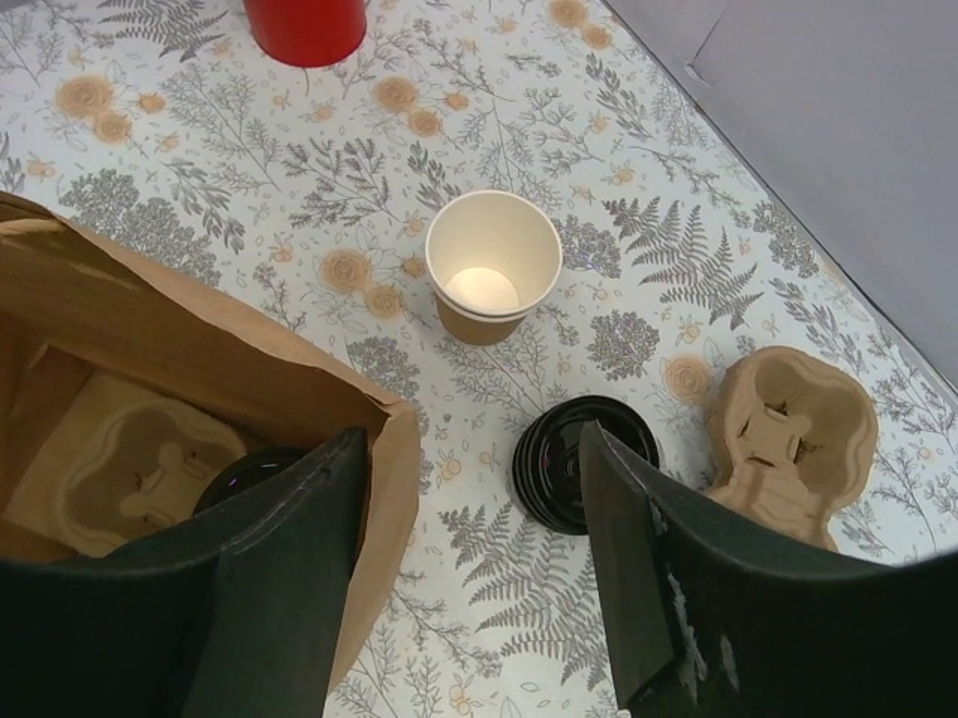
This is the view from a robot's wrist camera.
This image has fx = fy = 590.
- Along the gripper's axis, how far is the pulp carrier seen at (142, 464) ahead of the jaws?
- Estimated 4.8in.
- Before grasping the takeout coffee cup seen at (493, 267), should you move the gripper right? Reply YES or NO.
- YES
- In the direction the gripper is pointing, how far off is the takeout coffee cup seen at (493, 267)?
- It's 10.8in.
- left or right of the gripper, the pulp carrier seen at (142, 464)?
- Left, I think.
